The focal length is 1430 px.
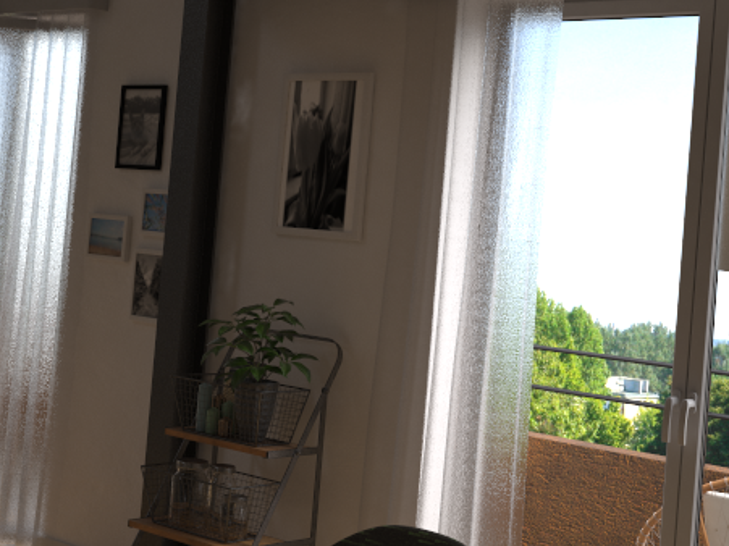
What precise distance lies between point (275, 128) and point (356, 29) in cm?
50

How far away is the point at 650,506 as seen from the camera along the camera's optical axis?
14.3 ft

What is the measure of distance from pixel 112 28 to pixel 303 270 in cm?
148

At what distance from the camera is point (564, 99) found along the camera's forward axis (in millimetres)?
4611

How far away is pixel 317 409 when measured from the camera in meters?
4.76

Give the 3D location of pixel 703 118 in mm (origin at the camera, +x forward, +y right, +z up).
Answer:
(4269, 1020, 464)

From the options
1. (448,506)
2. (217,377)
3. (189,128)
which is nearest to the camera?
(448,506)

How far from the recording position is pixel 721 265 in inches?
83.3

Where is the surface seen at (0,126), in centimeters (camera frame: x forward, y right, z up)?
(608, -155, 62)

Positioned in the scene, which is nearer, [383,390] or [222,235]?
[383,390]

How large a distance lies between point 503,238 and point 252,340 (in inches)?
40.2

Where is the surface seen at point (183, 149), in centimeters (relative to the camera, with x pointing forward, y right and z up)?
(522, -66, 45)

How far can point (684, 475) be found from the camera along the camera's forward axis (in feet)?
14.1

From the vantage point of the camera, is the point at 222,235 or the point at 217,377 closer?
the point at 217,377

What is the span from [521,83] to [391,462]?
4.29ft

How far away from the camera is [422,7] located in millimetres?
4669

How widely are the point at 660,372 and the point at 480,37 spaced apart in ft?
3.89

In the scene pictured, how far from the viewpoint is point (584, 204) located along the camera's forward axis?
455 centimetres

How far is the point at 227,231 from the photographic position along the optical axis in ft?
17.4

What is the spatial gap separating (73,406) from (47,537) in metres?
0.53

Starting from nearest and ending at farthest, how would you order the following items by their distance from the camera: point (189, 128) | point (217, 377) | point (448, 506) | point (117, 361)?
point (448, 506) → point (217, 377) → point (189, 128) → point (117, 361)

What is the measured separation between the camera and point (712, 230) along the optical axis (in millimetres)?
4241

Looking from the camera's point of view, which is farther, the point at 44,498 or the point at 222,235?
the point at 44,498
